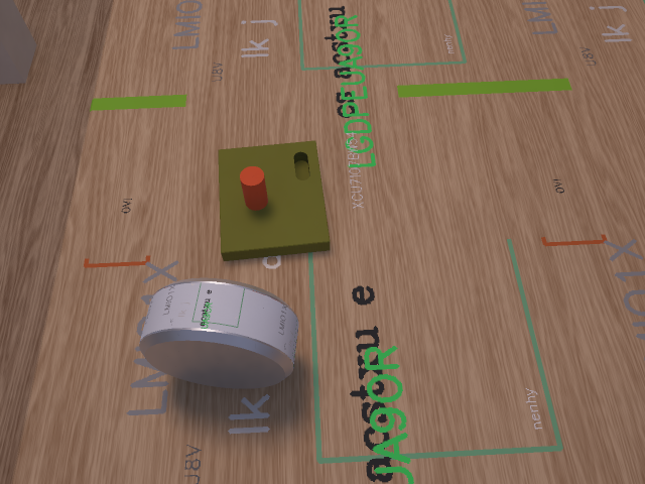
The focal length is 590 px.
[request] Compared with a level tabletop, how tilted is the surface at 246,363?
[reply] 90 degrees
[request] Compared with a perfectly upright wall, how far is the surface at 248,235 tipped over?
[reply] 90 degrees
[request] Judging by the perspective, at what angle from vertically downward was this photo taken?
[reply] 31 degrees
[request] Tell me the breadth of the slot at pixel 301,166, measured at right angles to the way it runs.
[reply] 0.01 metres
